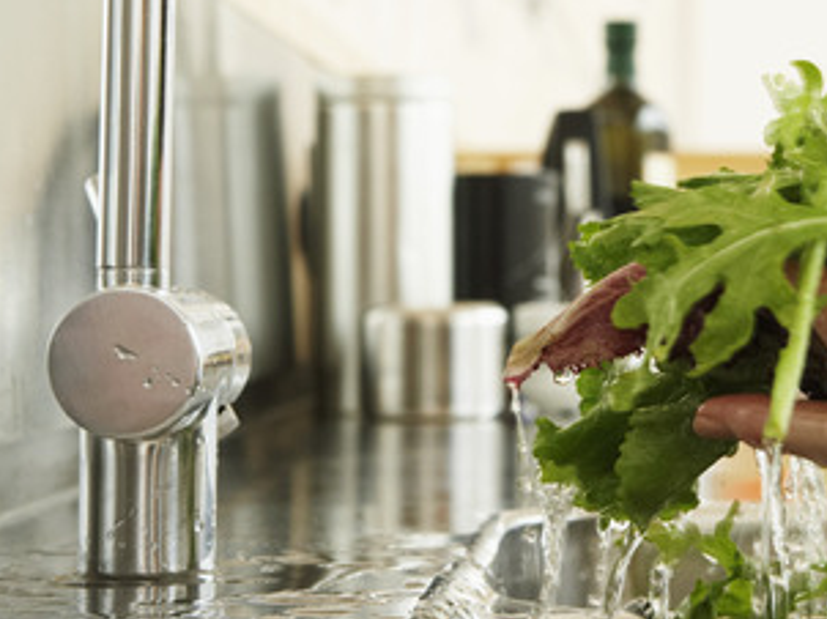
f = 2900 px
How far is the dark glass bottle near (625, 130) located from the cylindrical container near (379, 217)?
36.5 centimeters
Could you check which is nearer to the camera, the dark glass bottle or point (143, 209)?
Point (143, 209)
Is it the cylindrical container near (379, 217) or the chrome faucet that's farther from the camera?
The cylindrical container
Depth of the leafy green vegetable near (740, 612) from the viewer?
77.4 centimeters
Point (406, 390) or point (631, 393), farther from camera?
Point (406, 390)
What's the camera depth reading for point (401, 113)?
158.3 centimeters
